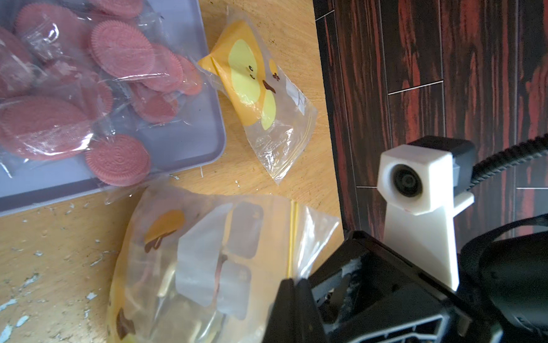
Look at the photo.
- Depth reading at the spot at pixel 257,8? Report lengths in inches.
= 14.2
- For the spot at pixel 230,94 and the spot at pixel 516,86, whose distance to the camera is larger?
= spot at pixel 516,86
- In the actual world, the spot at pixel 327,211 is how far from the spot at pixel 91,198? Report lengths in inches.
= 18.4
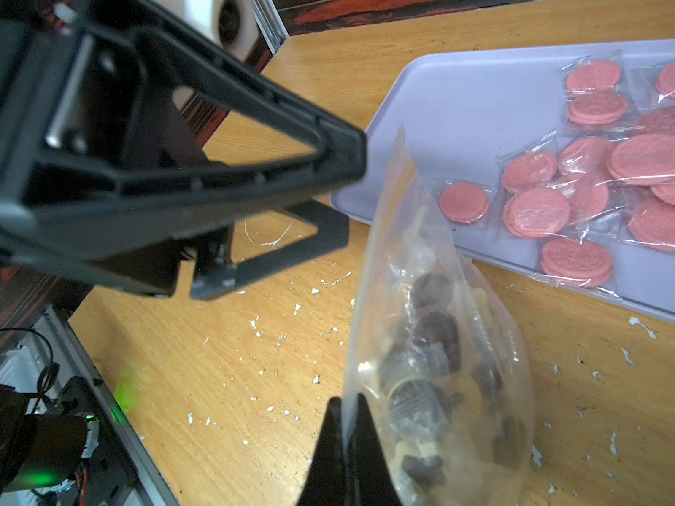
- Depth reading at the spot at pixel 648,49? Report lengths in inches.
= 11.3
- For the spot at pixel 272,438 and the spot at pixel 276,300, whose distance to the camera is larger?
= spot at pixel 276,300
- In the actual world, the spot at pixel 272,438 is how far from the spot at pixel 597,68? Report lengths in inches.
= 18.9
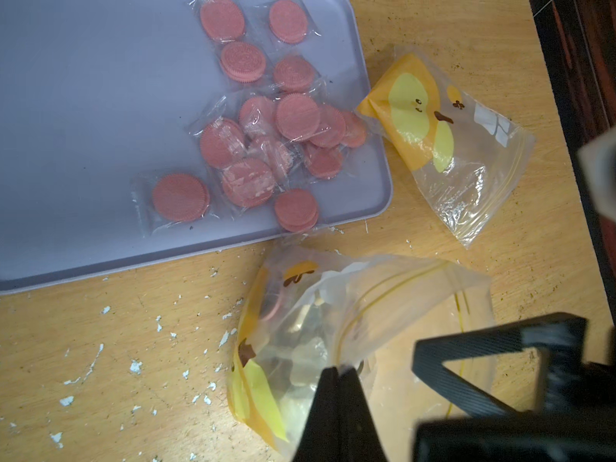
- Depth reading at the spot at pixel 201,40? Report lengths in inches.
= 11.0
- For the spot at pixel 313,389 and the spot at pixel 181,320, whose distance to the camera is larger?
= spot at pixel 181,320
- In the actual world, the spot at pixel 313,389 is how far from the spot at pixel 198,438? Report lengths in inches.
= 7.9
